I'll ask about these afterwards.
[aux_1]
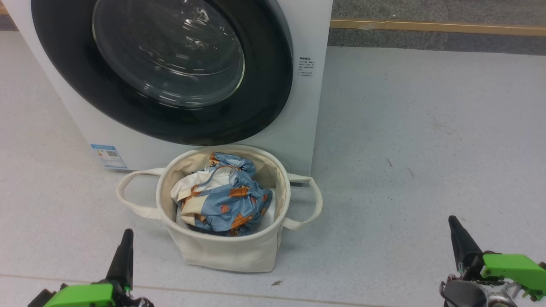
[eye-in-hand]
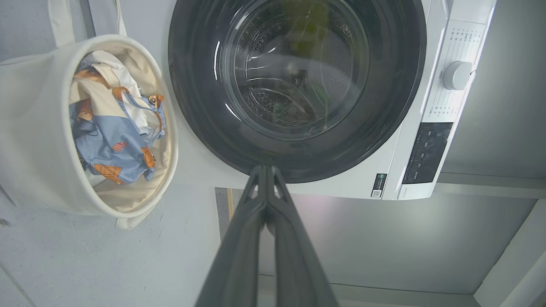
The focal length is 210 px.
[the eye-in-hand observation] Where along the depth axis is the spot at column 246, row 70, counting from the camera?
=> The depth is 475 mm.
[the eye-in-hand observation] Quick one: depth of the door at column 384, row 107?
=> The depth is 406 mm.
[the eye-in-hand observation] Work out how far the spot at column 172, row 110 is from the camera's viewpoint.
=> It's about 493 mm away.
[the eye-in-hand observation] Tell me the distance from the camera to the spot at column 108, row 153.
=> About 321 mm from the camera.
